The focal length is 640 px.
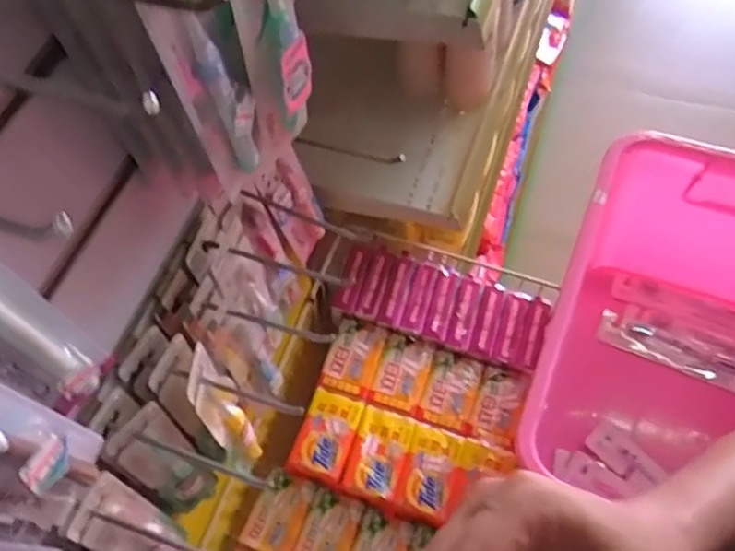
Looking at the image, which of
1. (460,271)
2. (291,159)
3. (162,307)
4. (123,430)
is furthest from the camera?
(460,271)

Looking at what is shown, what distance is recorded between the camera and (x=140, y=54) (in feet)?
1.11

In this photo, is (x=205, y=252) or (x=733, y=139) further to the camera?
(x=733, y=139)

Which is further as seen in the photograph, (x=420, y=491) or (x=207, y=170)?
(x=420, y=491)

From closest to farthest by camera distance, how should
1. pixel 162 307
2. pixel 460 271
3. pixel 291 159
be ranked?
pixel 162 307, pixel 291 159, pixel 460 271

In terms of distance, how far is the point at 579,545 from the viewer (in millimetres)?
244

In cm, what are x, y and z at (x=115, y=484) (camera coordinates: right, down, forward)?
(-18.9, 15.7, 48.0)

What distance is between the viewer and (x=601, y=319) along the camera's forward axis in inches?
44.39

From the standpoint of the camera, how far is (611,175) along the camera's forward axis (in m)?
0.95

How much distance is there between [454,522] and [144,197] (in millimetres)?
324

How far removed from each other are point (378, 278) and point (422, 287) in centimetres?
6.8

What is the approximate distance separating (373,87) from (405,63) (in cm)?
5.2

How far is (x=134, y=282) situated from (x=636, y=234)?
2.710 ft

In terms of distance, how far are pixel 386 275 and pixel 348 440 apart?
0.26 m

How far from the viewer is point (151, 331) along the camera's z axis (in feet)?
1.68

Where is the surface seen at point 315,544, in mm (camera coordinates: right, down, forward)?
(-66, 343, 815)

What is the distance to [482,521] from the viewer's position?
0.801 feet

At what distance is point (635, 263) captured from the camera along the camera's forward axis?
108.9 centimetres

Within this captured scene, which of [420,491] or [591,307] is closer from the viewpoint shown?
[420,491]

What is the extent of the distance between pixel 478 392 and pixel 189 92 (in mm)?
631

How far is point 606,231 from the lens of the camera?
104.2 cm

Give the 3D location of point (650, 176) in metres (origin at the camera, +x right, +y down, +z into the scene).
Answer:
(0.415, -0.145, 0.935)

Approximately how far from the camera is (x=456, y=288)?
3.124 feet
